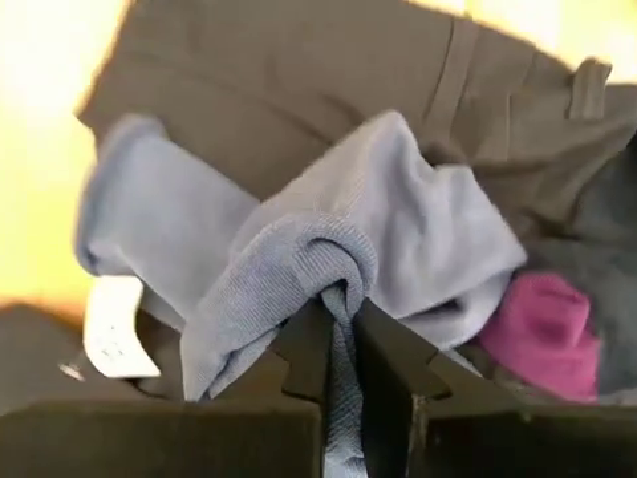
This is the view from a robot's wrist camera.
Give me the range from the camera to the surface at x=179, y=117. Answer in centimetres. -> 20.3 cm, roughly.
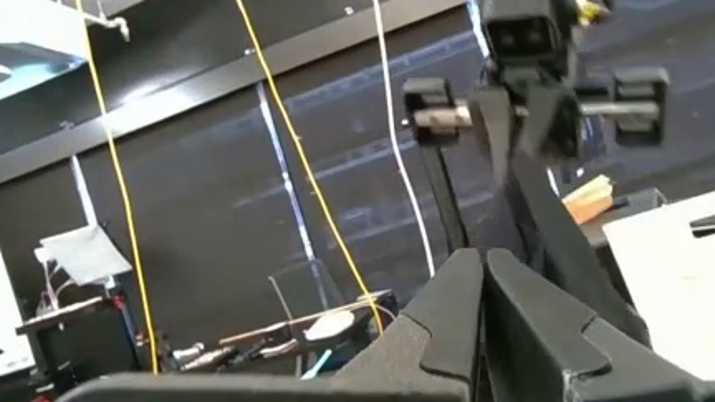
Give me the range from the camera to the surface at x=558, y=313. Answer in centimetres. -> 7.2 cm, roughly.
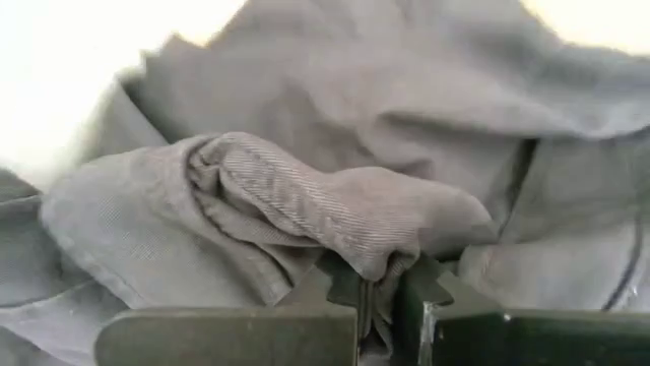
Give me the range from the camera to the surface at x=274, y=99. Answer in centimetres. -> 17.3 cm, roughly.
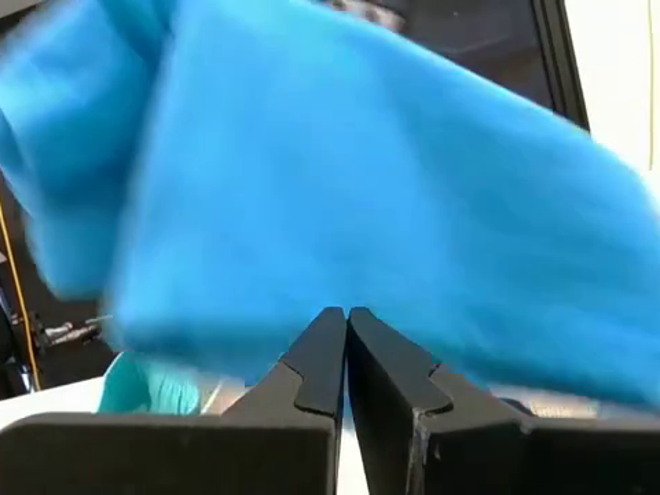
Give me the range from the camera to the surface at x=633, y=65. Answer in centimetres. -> 252.5 cm, roughly.
